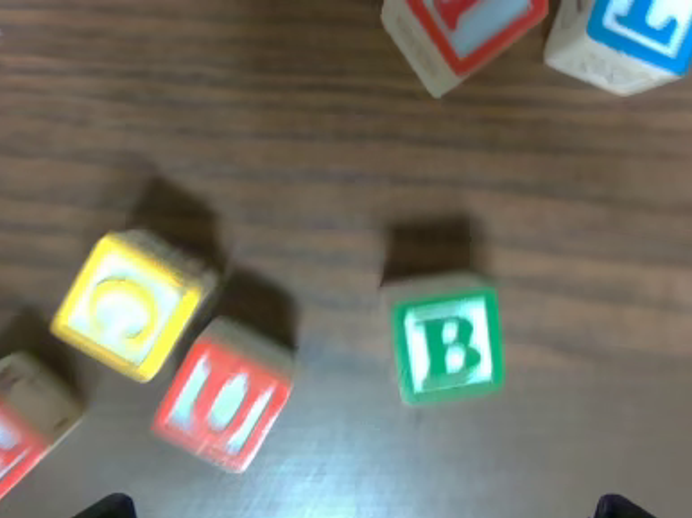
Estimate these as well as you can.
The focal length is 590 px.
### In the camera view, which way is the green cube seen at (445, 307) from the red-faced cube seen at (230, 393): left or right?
right

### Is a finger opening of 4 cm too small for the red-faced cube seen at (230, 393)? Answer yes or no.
No.

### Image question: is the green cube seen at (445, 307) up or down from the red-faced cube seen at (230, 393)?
up

